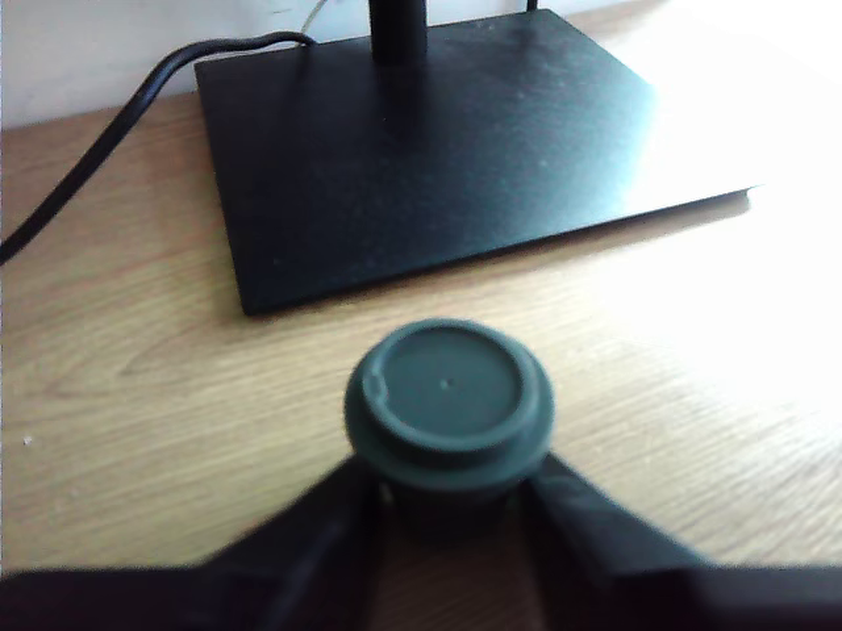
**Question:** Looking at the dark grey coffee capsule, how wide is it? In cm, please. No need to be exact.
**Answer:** 3 centimeters.

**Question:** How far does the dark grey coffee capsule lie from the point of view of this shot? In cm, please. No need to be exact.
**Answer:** 9 centimeters.

